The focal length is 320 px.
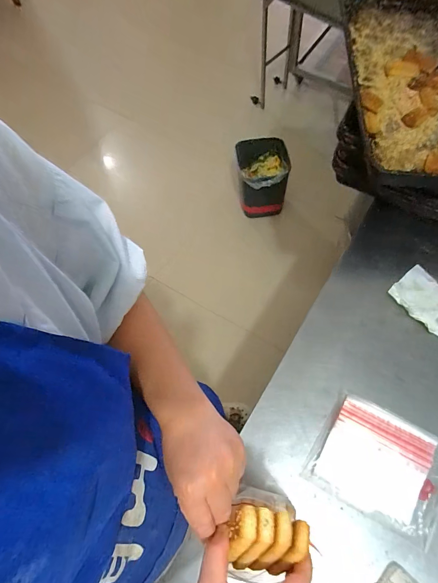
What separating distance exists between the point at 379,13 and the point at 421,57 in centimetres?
14.5

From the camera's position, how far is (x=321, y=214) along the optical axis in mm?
1642

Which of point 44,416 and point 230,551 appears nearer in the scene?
point 44,416

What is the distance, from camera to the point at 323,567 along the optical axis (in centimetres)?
40.3

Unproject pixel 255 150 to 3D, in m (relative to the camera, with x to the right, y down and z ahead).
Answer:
(0.195, -0.621, 1.592)

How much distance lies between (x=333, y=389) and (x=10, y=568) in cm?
50.8

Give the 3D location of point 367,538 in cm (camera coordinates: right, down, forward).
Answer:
(22.8, 38.3, 41.1)

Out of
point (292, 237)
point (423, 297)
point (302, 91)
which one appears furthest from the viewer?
point (302, 91)

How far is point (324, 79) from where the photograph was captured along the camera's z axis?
207.9cm

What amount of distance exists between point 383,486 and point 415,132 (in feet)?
2.148

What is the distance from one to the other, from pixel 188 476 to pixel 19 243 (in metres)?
0.218

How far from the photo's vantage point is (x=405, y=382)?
1.740 ft

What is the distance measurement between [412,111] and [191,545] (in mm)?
870

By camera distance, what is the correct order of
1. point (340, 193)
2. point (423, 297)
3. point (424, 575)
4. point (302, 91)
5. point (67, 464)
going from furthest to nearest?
1. point (302, 91)
2. point (340, 193)
3. point (423, 297)
4. point (424, 575)
5. point (67, 464)

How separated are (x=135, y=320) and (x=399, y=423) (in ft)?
1.491

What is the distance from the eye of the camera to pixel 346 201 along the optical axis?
1.566 m

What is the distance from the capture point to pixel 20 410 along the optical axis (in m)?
0.170

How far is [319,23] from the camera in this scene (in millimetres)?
1757

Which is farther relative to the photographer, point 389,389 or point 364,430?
point 389,389

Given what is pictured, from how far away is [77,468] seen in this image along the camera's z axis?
180 millimetres

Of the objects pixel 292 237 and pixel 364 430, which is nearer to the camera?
pixel 364 430

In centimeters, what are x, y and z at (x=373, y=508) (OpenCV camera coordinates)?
(24.3, 34.4, 42.6)

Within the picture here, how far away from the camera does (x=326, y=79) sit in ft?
6.753
